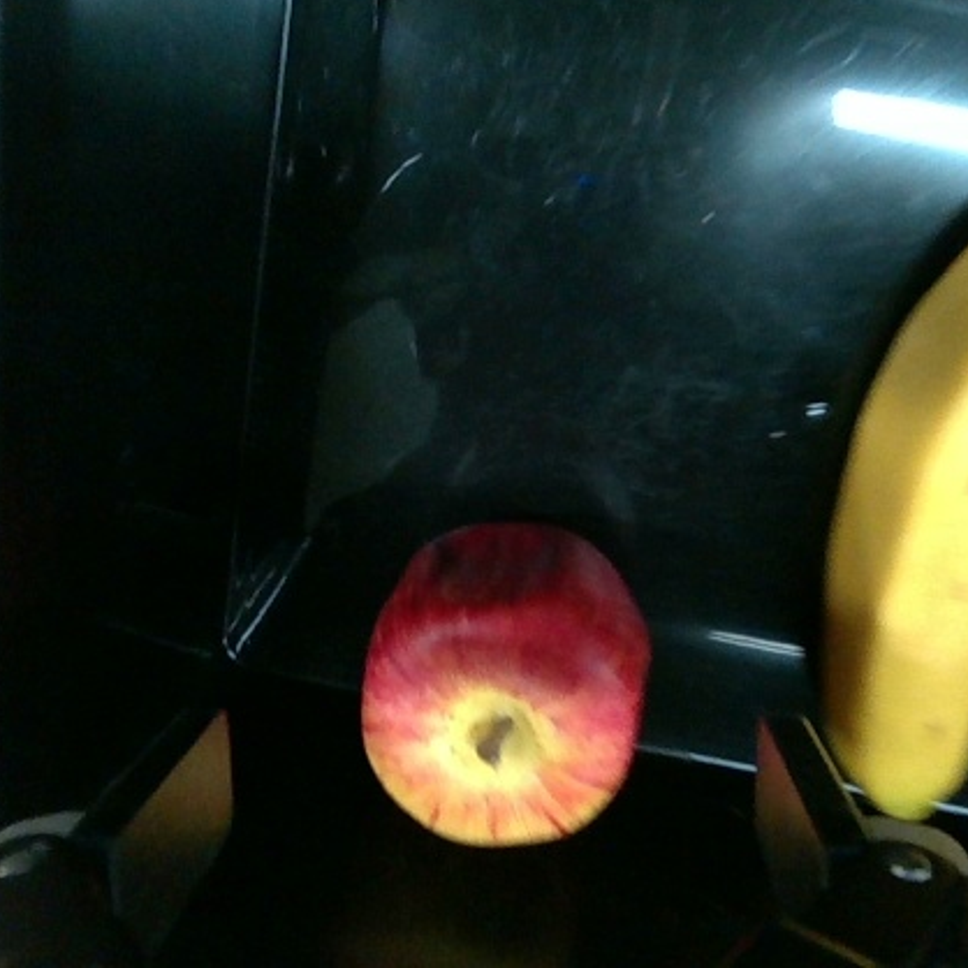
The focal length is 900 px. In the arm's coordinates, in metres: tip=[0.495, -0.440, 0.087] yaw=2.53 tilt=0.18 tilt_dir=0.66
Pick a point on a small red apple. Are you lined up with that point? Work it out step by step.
Small red apple: at (503, 686)
Going straight down, the gripper lands at: (507, 683)
Offset right in the image ≈ -0.001 m
Offset up in the image ≈ -0.001 m
Image right, in the arm's axes = (cos(yaw), sin(yaw)) = (cos(2.53), sin(2.53)) = (-0.819, 0.574)
Image up, in the arm's axes = (-sin(yaw), cos(yaw)) = (-0.574, -0.819)
Move = offset right * image right + offset up * image up = -0.001 * (-0.819, 0.574) + (-0.001) * (-0.574, -0.819) = (0.001, 0.000) m
Target = tip + move = (0.495, -0.440) + (0.001, 0.000) = (0.496, -0.440) m
Length of the move = sqrt(0.001^2 + 0.000^2) = 0.001 m
Lined up (within 0.02 m)? 0.001 < 0.02, so yes
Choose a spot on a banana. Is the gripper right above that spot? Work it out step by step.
Banana: at (959, 506)
Going straight down, the gripper lands at: (507, 683)
Offset right in the image ≈ 0.100 m
Offset up in the image ≈ 0.031 m
Image right, in the arm's axes = (cos(yaw), sin(yaw)) = (cos(2.53), sin(2.53)) = (-0.819, 0.574)
Image up, in the arm's axes = (-sin(yaw), cos(yaw)) = (-0.574, -0.819)
Move = offset right * image right + offset up * image up = 0.100 * (-0.819, 0.574) + 0.031 * (-0.574, -0.819) = (-0.100, 0.032) m
Target = tip + move = (0.495, -0.440) + (-0.100, 0.032) = (0.395, -0.408) m
Length of the move = sqrt((-0.100)^2 + 0.032^2) = 0.105 m
Lined up (within 0.02 m)? 0.105 >= 0.02, so no
